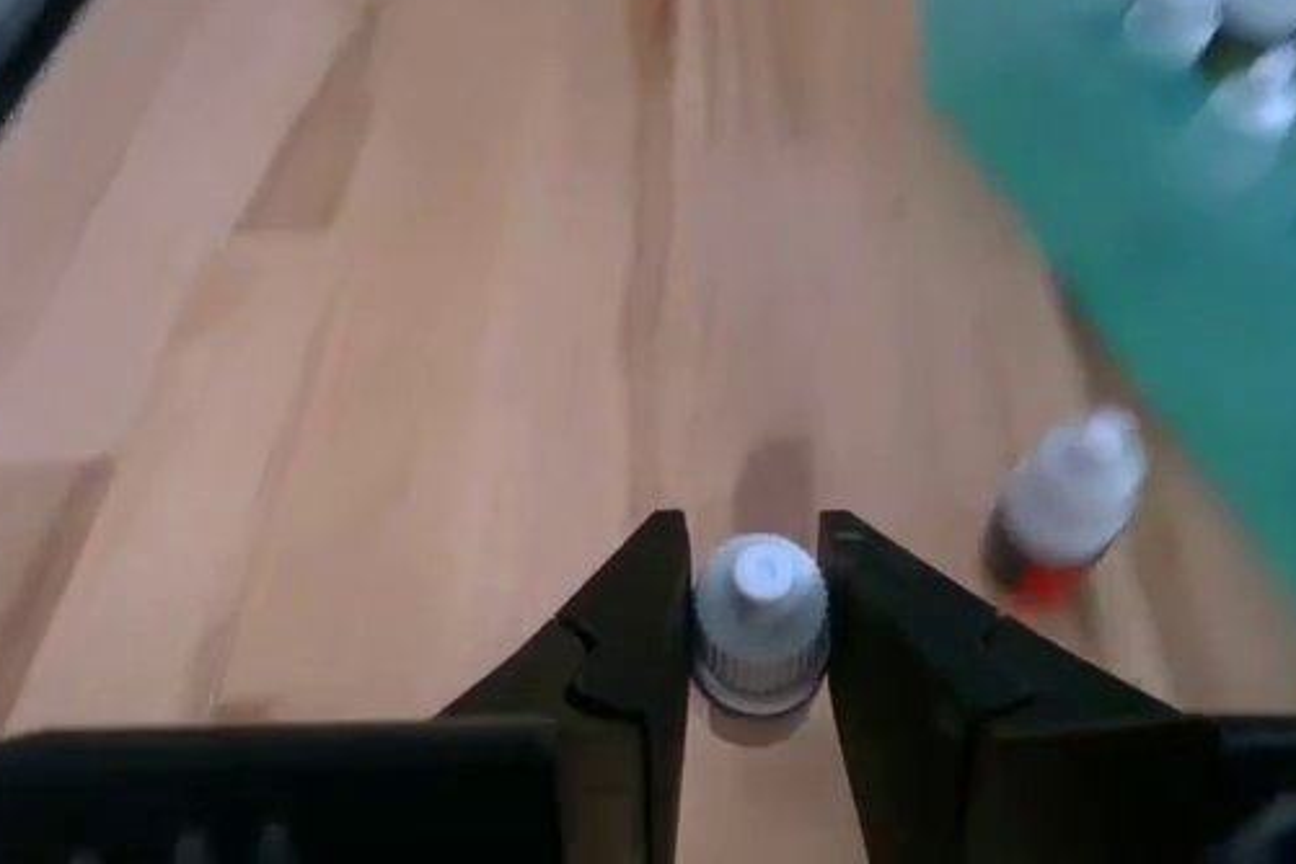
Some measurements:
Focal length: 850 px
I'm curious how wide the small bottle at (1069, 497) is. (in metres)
0.019 metres.
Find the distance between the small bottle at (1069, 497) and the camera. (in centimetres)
12.5 centimetres.
